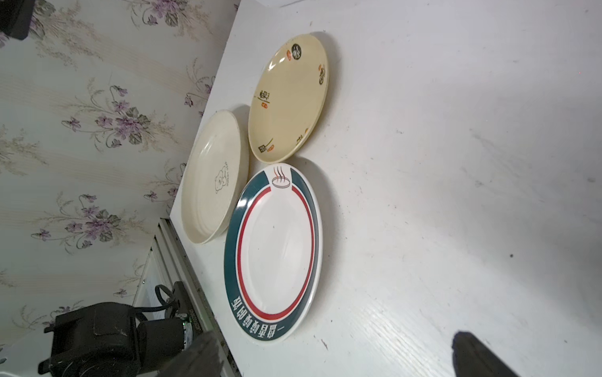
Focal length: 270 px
Of the spot at pixel (415, 206) and the spot at pixel (297, 307), the one sitting further away is the spot at pixel (297, 307).
Between the spot at pixel (181, 138) and the spot at pixel (351, 129), the one closer to the camera is the spot at pixel (351, 129).
Taking depth into account, the spot at pixel (351, 129) and the spot at pixel (415, 206) are 9.9 centimeters apart.
